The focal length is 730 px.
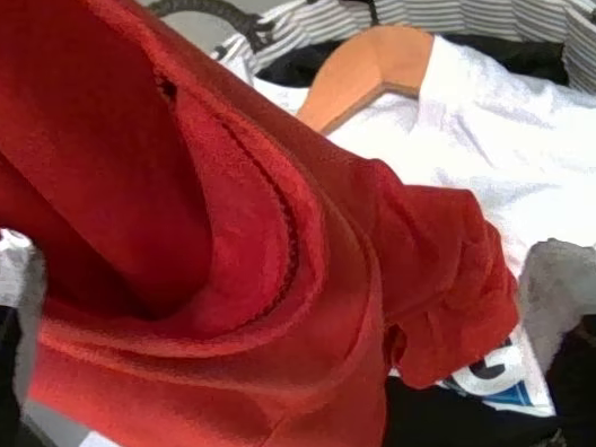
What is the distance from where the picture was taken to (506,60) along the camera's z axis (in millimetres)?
524

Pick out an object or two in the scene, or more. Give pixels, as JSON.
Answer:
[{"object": "tan wooden hanger", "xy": [369, 69]}]

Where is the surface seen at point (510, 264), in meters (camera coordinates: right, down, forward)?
(0.121, 0.025, 0.432)

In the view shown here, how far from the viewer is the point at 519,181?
1.484 feet

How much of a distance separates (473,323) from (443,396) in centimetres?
8.0

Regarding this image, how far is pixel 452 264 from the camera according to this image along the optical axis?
393 mm

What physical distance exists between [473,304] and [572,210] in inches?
3.01

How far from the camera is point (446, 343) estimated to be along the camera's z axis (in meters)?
0.42

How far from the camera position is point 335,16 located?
0.54m

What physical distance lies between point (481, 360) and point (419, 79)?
0.18 meters

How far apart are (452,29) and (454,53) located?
78mm

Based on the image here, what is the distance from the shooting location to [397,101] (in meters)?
0.51

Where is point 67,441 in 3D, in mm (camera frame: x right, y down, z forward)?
(-196, 186, 591)

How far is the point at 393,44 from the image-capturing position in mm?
504

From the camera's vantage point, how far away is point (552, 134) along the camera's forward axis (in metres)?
0.45
